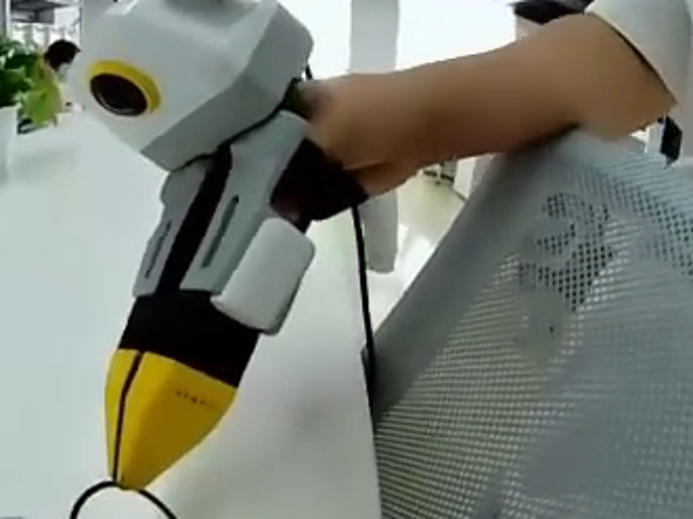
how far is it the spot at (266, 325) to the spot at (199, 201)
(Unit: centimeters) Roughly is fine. 6 centimetres.
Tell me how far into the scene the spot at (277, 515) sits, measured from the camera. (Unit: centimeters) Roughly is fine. 17 centimetres.
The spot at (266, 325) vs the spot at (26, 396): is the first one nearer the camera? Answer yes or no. Yes.
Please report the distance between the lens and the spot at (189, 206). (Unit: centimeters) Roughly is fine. 17 centimetres.
